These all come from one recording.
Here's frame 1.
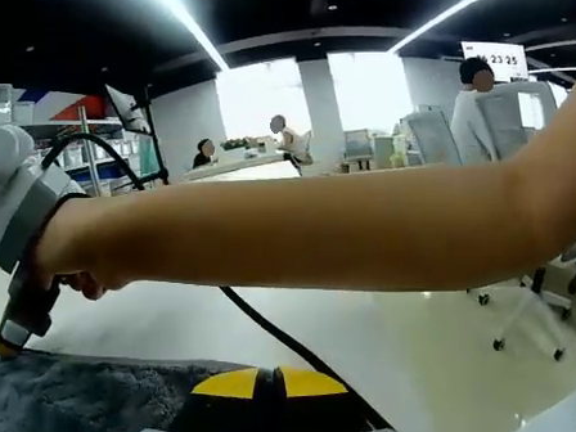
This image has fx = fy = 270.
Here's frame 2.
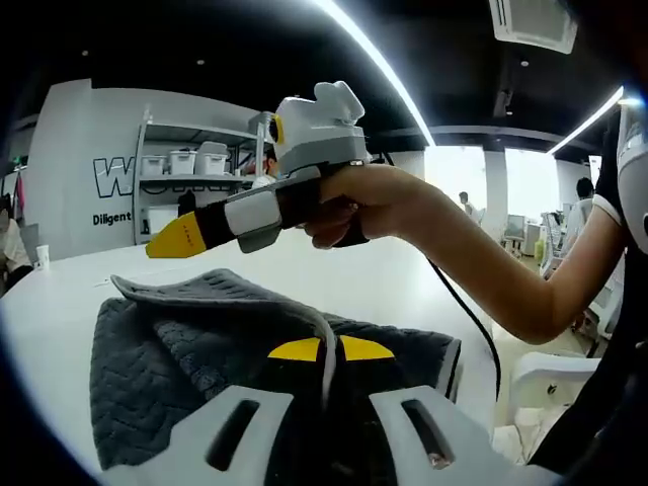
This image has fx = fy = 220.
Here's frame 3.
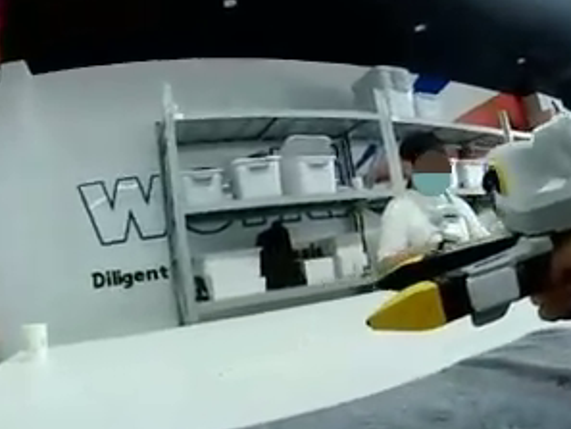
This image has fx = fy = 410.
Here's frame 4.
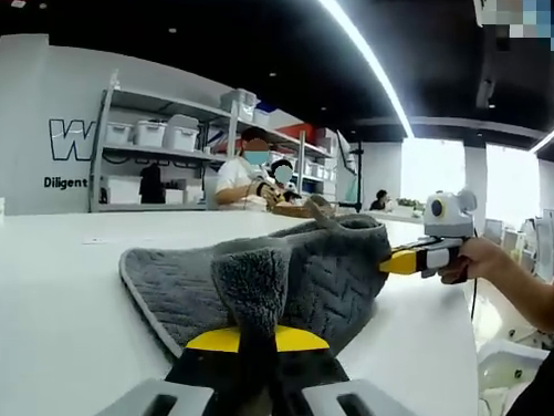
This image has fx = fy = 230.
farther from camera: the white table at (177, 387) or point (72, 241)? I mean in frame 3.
Point (72, 241)
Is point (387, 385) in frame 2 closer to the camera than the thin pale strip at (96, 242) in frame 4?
Yes
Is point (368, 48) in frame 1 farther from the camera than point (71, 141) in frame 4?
Yes
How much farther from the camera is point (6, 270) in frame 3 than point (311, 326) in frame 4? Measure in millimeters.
2028 mm
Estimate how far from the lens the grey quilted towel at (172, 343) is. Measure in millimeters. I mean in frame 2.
126 mm
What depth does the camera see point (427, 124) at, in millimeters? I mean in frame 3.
3042 mm
